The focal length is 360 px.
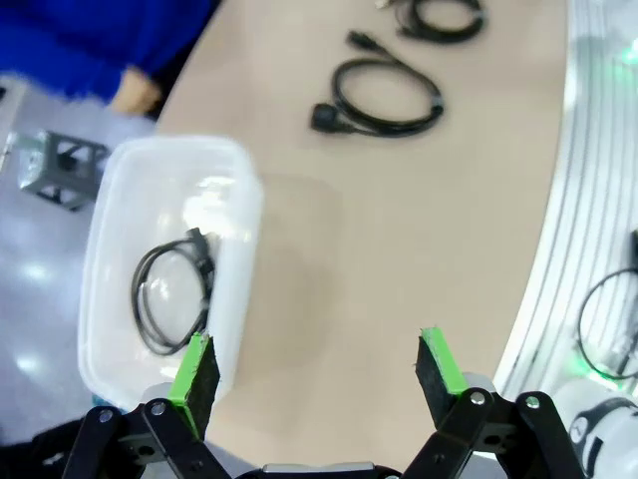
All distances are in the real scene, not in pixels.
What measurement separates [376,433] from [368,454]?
1.28 inches

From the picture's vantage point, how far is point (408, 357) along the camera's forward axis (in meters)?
0.41

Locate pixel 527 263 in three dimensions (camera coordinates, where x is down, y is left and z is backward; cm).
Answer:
(2.1, -25.7, -39.0)

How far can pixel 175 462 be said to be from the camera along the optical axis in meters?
0.07

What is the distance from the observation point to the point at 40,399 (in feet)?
5.75

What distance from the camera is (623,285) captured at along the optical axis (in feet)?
1.53

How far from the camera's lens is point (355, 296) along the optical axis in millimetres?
437

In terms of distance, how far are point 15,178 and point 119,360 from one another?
8.798 ft

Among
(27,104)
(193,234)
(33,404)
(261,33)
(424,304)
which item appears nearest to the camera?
(424,304)

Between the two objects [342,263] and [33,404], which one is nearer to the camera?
[342,263]

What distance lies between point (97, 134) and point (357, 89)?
1.95 meters

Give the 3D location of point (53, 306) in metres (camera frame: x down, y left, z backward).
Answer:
(0.365, 1.601, -1.759)

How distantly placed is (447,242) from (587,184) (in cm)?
34.5

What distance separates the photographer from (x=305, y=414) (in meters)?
0.43

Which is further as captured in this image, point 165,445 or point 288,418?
point 288,418

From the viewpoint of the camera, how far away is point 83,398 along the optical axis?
163.9 centimetres

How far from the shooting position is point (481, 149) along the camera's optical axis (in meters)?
0.42

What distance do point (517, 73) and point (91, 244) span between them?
24.78 inches

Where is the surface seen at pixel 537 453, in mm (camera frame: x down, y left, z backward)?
(55, -58, -72)

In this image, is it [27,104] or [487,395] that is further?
[27,104]

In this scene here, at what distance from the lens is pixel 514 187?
40.3 centimetres

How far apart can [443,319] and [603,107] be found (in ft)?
1.79

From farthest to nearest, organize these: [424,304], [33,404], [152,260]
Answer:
[33,404]
[152,260]
[424,304]
